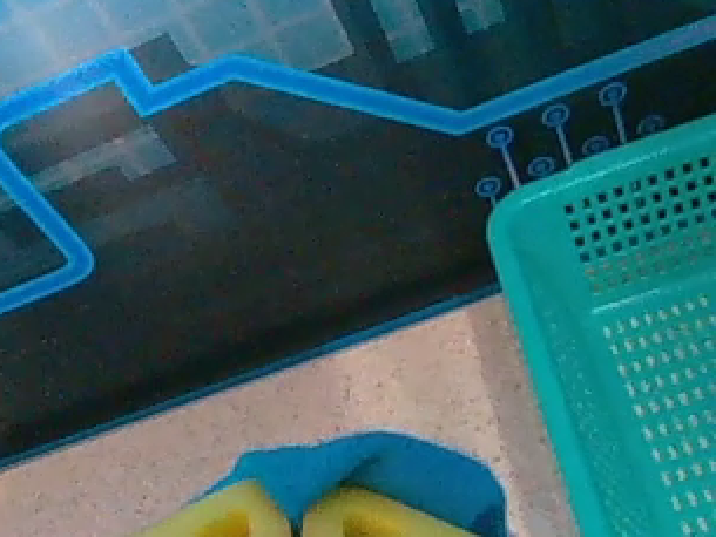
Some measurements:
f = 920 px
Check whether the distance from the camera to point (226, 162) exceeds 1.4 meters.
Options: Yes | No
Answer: No
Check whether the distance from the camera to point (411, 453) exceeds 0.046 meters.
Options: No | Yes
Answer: Yes
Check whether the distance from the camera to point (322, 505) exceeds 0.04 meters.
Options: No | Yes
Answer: Yes
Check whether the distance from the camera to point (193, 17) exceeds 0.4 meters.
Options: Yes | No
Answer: Yes
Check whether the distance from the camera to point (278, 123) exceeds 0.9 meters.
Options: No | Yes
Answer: No
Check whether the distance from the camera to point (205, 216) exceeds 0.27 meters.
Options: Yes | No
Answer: Yes
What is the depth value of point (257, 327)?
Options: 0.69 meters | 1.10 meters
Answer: 0.69 meters
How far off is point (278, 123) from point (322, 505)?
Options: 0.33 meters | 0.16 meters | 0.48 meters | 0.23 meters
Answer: 0.48 meters
